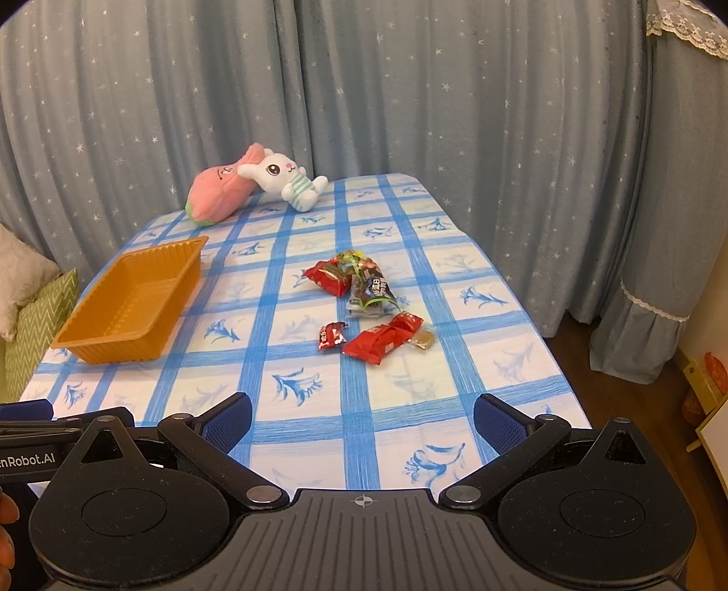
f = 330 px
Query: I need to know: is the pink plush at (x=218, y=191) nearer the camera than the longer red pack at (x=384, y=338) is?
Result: No.
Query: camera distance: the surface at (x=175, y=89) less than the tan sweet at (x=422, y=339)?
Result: No.
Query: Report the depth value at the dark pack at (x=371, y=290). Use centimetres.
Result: 42.5
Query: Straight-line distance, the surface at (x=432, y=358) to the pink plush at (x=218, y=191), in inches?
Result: 24.1
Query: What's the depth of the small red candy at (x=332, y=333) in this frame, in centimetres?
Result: 39.6
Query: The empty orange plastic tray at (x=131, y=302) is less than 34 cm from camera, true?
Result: No.
